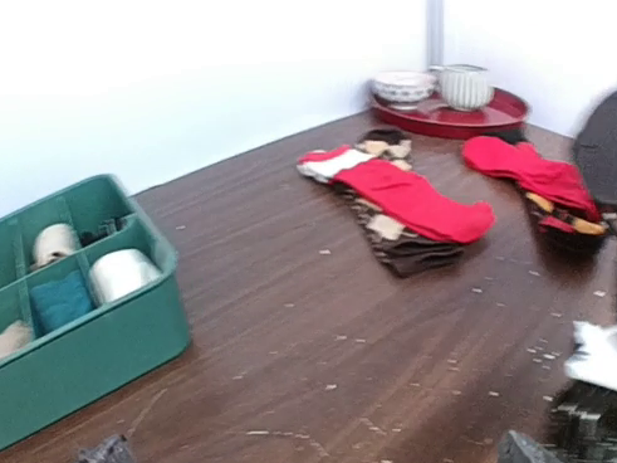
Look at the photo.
The spot at [431, 0] is less than 100 centimeters from camera, true? True or false? -> True.
Which one's further back, the spot at [167, 156] or the spot at [9, 373]? -> spot at [167, 156]
Estimate how far from the lens the spot at [199, 252] is. I need it in centimetres. No need to be exact. Leave out the unit. -> 44
At what distance from the camera does the spot at [174, 266] appear? I need it in centimetres. No need to be exact. Leave out the unit. -> 28
In the actual world, the spot at [9, 373] is how far from the spot at [199, 252]? I need it in centimetres. No need to be exact. Leave out the unit. -> 24
